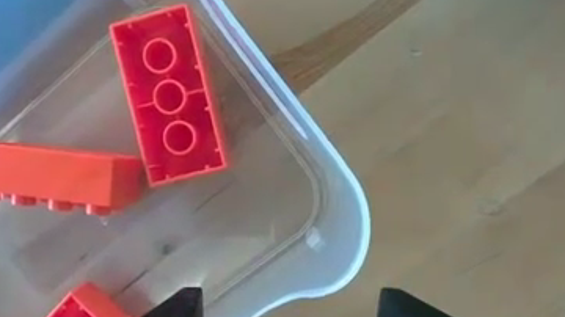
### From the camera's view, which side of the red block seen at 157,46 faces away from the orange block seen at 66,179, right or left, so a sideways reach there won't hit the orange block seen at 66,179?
Right

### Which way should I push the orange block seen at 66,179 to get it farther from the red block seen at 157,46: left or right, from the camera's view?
Left

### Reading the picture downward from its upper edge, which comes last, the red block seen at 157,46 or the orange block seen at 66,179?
The orange block

